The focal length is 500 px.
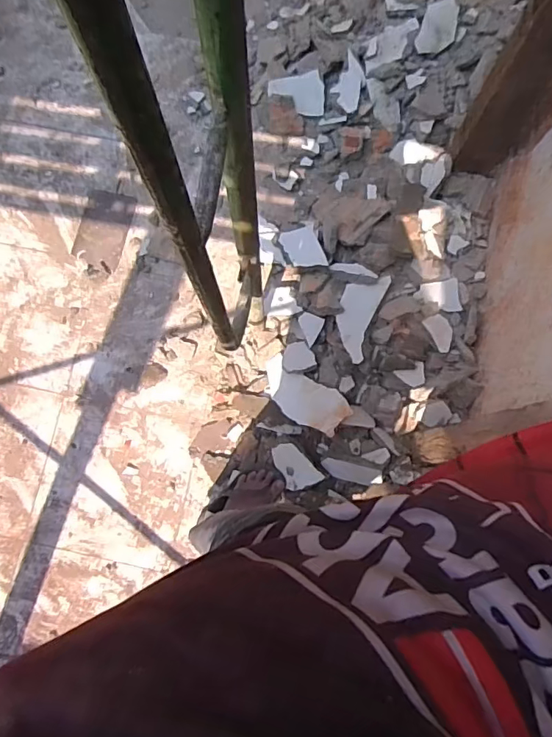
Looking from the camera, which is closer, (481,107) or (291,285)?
(481,107)

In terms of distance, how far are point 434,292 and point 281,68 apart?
31.98 inches

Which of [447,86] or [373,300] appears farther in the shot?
[447,86]

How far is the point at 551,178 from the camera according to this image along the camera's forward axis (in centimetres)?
107.9

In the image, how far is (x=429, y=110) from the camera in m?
1.448

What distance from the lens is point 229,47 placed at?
1.408 ft

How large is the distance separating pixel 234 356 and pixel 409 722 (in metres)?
1.265

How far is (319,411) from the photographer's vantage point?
4.162 ft

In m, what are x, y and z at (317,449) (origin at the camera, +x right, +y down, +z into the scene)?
(0.109, 0.214, 1.342)

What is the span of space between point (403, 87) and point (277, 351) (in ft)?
2.831

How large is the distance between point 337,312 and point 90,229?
2.508ft

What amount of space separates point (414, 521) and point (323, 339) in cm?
116.9

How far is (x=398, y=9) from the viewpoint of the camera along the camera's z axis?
1.466 m

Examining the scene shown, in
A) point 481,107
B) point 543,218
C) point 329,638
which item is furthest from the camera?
point 481,107

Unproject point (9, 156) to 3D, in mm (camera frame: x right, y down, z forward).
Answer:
(-804, -639, 1462)

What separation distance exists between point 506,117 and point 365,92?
0.477m

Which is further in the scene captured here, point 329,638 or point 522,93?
point 522,93

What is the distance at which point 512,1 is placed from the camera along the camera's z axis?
1.434 metres

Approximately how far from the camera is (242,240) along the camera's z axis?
2.650 feet

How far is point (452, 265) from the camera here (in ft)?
4.417

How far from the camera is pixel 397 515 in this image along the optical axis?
0.179 m

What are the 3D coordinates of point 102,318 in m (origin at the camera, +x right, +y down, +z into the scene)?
(-0.493, -0.143, 1.396)

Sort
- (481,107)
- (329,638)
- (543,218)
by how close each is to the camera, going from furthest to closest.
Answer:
(481,107)
(543,218)
(329,638)
